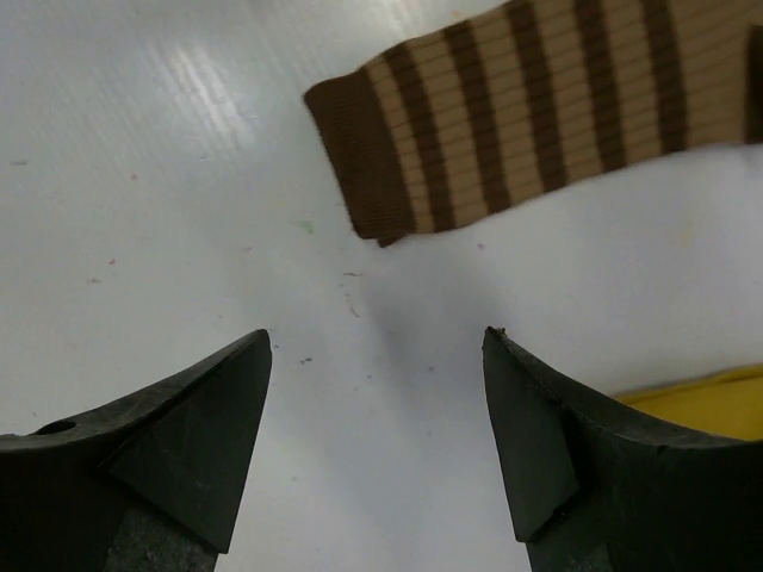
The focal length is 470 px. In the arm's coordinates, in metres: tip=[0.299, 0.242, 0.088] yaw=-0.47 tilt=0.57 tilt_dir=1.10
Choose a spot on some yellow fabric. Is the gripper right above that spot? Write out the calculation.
Yellow fabric: pixel (721, 404)
Spot straight below the gripper: (381, 274)
Offset right in the image ≈ 0.169 m
Offset up in the image ≈ -0.065 m
Image right, in the arm's axes = (cos(yaw), sin(yaw)) = (cos(-0.47), sin(-0.47)) = (0.892, -0.453)
Image up, in the arm's axes = (-sin(yaw), cos(yaw)) = (0.453, 0.892)
Move = offset right * image right + offset up * image up = 0.169 * (0.892, -0.453) + (-0.065) * (0.453, 0.892) = (0.121, -0.135) m
Target = tip + move = (0.299, 0.242) + (0.121, -0.135) = (0.420, 0.107) m
Distance to move = sqrt(0.121^2 + (-0.135)^2) = 0.181 m
Lined up (within 0.02 m)? 0.181 >= 0.02, so no
